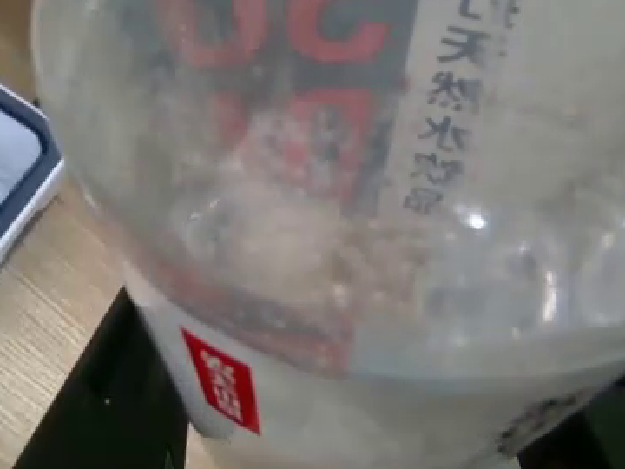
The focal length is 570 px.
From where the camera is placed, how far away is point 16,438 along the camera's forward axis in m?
0.325

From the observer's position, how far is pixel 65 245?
0.388 metres

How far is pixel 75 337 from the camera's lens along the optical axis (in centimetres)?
36.9

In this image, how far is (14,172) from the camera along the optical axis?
0.326m

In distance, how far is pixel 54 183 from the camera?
0.348 m

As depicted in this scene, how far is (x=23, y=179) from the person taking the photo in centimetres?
32.7

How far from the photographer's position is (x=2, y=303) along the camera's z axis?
349 millimetres

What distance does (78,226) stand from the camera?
39.9 cm

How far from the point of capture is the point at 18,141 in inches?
13.02
